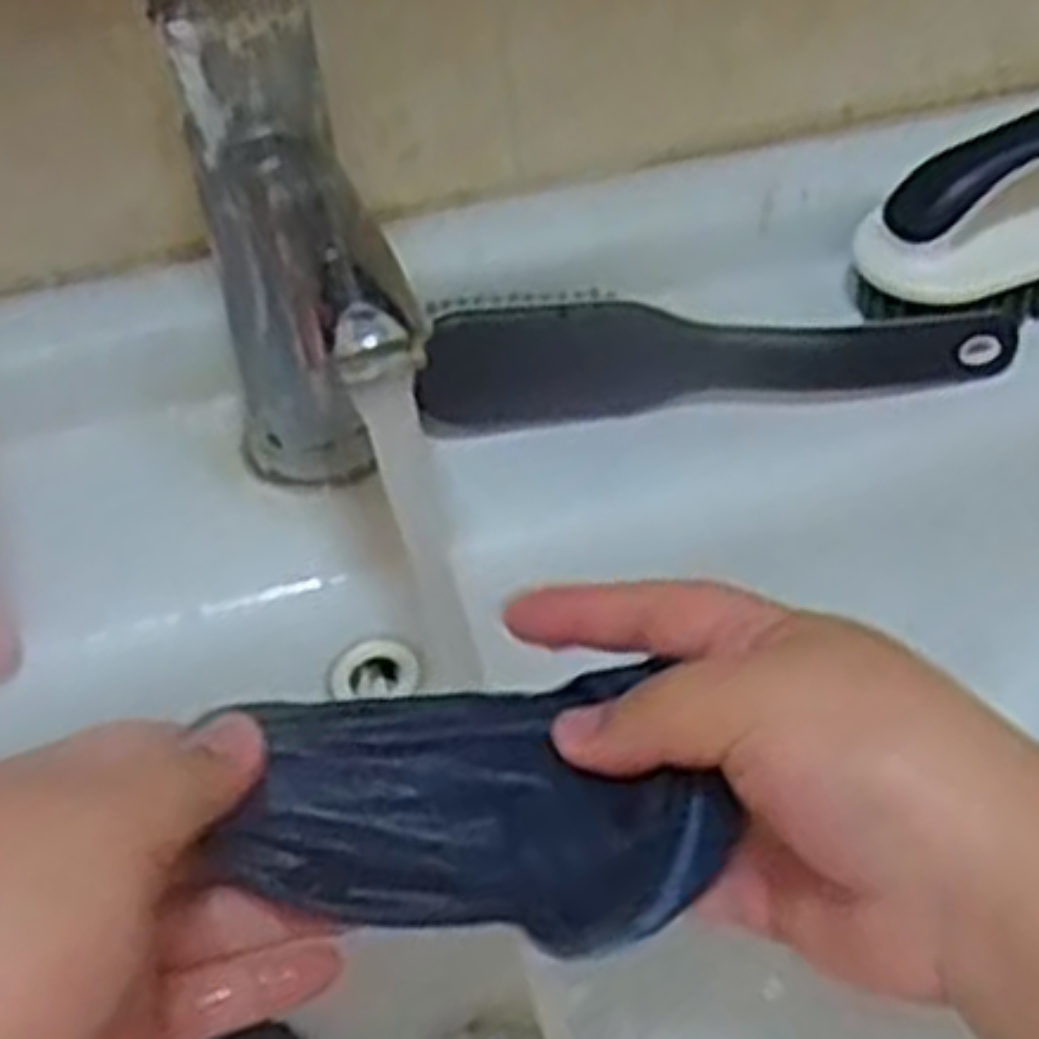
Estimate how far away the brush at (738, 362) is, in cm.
55.1
